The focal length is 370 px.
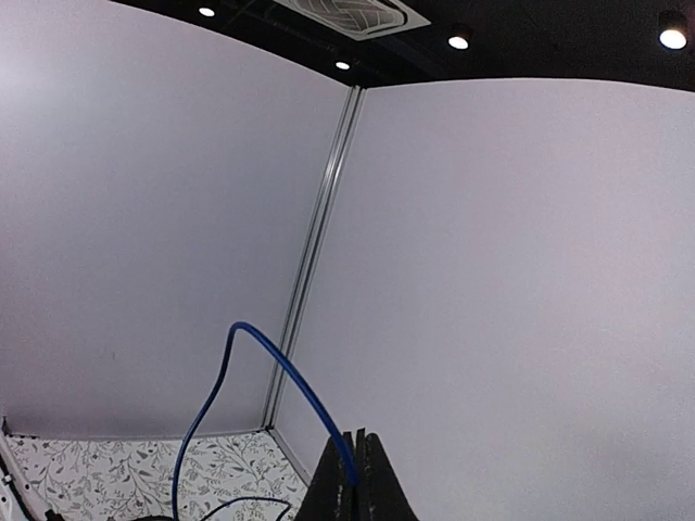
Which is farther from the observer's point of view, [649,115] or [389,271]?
[389,271]

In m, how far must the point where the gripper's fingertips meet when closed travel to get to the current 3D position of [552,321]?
0.44

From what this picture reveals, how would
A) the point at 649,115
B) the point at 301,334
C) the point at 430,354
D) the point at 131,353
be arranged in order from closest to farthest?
the point at 649,115 < the point at 430,354 < the point at 131,353 < the point at 301,334

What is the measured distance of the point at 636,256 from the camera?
1.177ft

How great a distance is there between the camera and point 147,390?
76.5 cm

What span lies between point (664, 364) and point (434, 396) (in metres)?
0.36

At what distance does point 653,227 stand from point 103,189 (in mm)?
896

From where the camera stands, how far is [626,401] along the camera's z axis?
0.34 m

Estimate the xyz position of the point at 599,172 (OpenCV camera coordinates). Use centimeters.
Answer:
(33.3, -11.5, 40.5)

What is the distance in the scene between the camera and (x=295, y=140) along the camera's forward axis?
81.6 cm

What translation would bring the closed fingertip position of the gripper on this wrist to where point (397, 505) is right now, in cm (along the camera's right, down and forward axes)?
(0.8, -0.5, -3.3)

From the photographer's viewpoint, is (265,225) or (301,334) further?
(301,334)

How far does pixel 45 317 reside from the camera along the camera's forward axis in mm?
593

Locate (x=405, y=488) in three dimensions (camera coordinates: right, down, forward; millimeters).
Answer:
(105, 426, 590)

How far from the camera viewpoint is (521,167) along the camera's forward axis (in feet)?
1.66

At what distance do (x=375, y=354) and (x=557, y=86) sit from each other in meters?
0.57

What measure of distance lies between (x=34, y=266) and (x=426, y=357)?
2.561 ft

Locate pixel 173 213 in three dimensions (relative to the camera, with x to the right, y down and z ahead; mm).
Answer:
(-363, -94, 705)

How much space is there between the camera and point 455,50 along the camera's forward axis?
10.438 ft

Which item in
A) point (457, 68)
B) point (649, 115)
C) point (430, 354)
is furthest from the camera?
point (457, 68)

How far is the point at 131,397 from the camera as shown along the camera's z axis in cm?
74.5

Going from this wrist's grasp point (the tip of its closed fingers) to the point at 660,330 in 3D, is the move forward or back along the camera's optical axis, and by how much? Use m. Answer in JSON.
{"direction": "forward", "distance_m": 0.230}

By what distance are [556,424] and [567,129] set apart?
1.351 feet

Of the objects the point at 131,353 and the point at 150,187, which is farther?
the point at 131,353

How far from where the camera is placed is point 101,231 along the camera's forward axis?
62.8 centimetres

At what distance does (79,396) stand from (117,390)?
0.10 meters

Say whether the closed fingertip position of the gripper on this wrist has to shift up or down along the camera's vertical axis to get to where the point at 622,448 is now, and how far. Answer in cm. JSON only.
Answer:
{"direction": "down", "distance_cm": 18.4}
